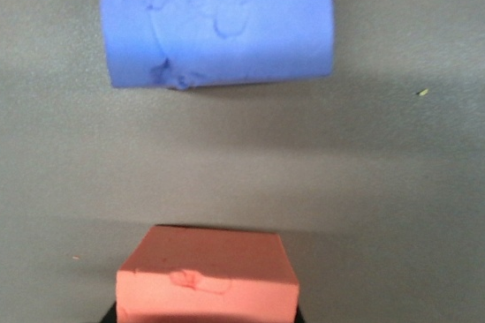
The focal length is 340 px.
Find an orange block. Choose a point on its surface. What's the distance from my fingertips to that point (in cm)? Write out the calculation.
Where the fingertips would meet: at (208, 317), depth ≈ 16.4 cm
Orange block: at (208, 296), depth ≈ 11.8 cm
Forward = object depth - fingertip depth = 11.8 - 16.4 = -4.6 cm
Right of the fingertips ≈ 0.3 cm
Down from the fingertips ≈ -2.5 cm
Distance = √(forward² + right² + down²) = √((-4.6)² + 0.3² + (-2.5)²) = 5.2 cm
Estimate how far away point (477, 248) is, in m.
0.163
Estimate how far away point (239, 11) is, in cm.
8.9
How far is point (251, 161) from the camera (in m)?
0.158
